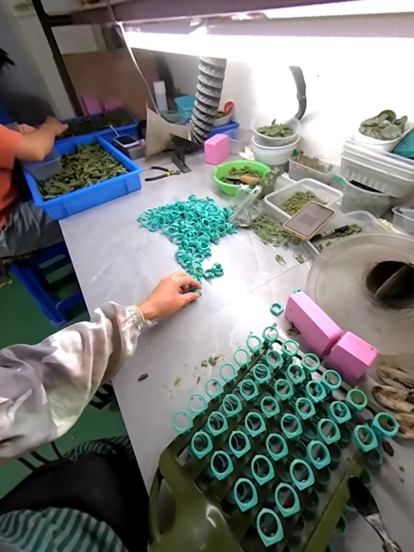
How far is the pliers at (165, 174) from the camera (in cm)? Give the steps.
Edges: (144, 180), (180, 171)
Real size across the view ≈ 15.7 cm
Size in pixels = √((180 − 144)² + (180 − 171)²) = 37 px
Focal length ≈ 240 px
Depth = focal length × real size / size in pixels = 240 × 15.7 / 37 = 101.8 cm
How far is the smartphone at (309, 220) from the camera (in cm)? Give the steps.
Edges: (293, 235), (323, 205)
Real size across the view ≈ 11.4 cm
Size in pixels = √((323 − 293)² + (235 − 205)²) = 42 px
Depth = focal length × real size / size in pixels = 240 × 11.4 / 42 = 65.1 cm
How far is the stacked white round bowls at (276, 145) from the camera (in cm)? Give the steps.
Edges: (269, 118), (269, 166)
Real size across the view ≈ 17.5 cm
Size in pixels = 166 − 118 = 48 px
Depth = focal length × real size / size in pixels = 240 × 17.5 / 48 = 87.5 cm
